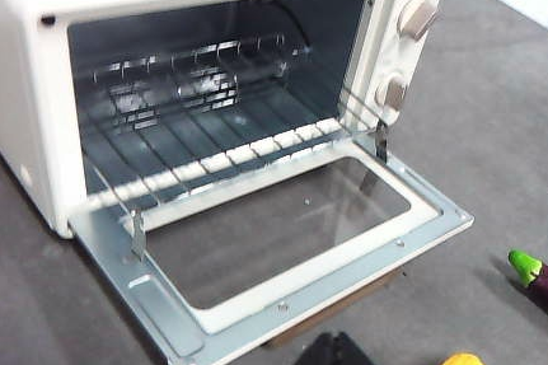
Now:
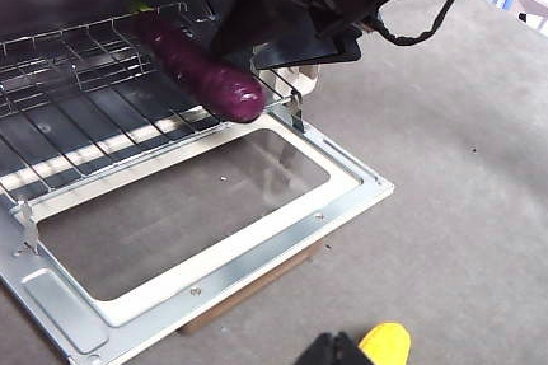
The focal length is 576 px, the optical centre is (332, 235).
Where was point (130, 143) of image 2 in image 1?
[228, 163]
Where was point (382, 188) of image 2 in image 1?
[461, 220]
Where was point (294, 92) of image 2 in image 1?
[380, 123]
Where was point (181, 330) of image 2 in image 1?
[267, 343]
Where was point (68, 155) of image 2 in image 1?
[174, 171]
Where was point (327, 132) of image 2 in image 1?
[408, 163]
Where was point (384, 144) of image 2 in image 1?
[462, 177]
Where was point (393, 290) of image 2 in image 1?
[468, 322]
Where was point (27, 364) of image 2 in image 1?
[125, 364]
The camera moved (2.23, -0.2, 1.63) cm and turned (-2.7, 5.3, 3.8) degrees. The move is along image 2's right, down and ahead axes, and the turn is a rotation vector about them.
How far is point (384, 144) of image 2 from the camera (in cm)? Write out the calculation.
Match in image 1: (462, 177)
Lens distortion: small
Corrected for the turn = (462, 177) rotated by (2.7, -5.3, -3.8) degrees = (403, 144)
Shift in x = 403 − 384 = 19 px
Pixels from centre = 403 − 332 = 71 px
Depth = (focal length × move right − pixels from centre × move ahead) / shift = (576 × 2.23 − 71 × 1.63) / 19 = (1284.48 − 115.73) / 19 = 1168.75 / 19 = 61.5 cm
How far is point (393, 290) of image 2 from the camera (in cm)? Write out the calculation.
Match in image 1: (468, 322)
Lens distortion: small
Corrected for the turn = (468, 322) rotated by (2.7, -5.3, -3.8) degrees = (417, 286)
Shift in x = 417 − 393 = 24 px
Pixels from centre = 417 − 332 = 85 px
Depth = (focal length × move right − pixels from centre × move ahead) / shift = (576 × 2.23 − 85 × 1.63) / 24 = (1284.48 − 138.55) / 24 = 1145.93 / 24 = 47.7 cm
